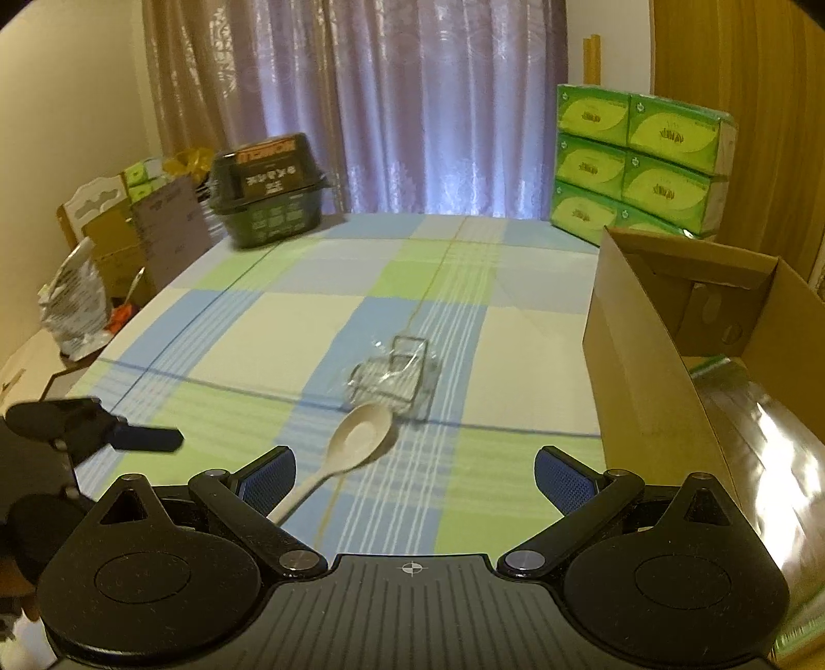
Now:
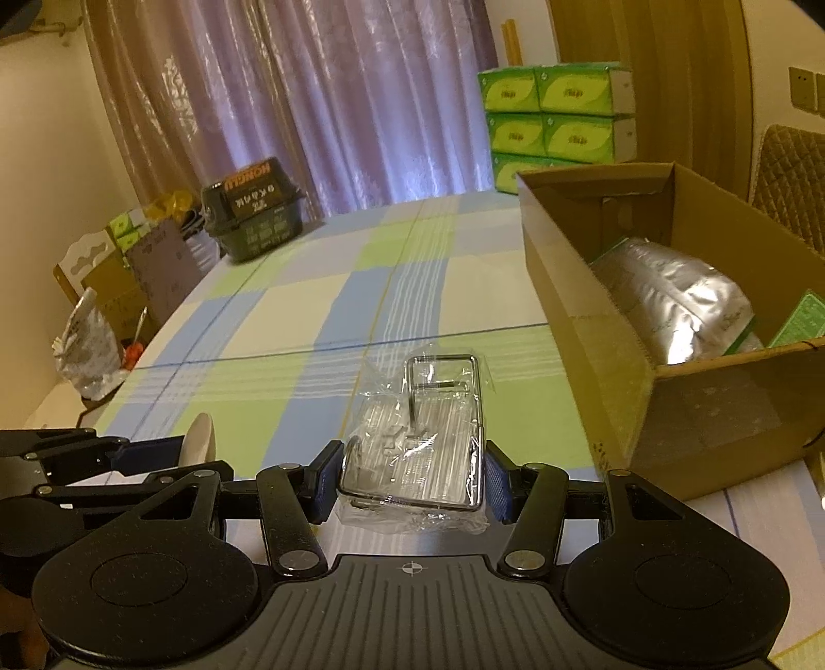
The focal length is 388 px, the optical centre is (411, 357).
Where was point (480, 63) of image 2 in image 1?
[548, 75]
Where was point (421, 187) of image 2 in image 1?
[458, 193]
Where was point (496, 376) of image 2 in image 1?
[527, 506]
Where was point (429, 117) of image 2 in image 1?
[482, 121]
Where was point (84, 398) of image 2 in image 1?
[62, 354]
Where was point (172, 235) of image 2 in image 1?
[186, 194]
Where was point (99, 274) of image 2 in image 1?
[100, 224]
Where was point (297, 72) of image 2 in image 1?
[352, 46]
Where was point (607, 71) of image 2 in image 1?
[718, 122]
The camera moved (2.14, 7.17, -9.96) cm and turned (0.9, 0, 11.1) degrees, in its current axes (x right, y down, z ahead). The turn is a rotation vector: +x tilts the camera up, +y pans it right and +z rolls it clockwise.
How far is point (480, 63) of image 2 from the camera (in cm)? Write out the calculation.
Same point in image 1: (548, 75)
Lens distortion: too large to triangulate
Depth ~ 114.2 cm
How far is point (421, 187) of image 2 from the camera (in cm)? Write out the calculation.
Same point in image 1: (458, 193)
Lens distortion: too large to triangulate
Depth ~ 154.7 cm
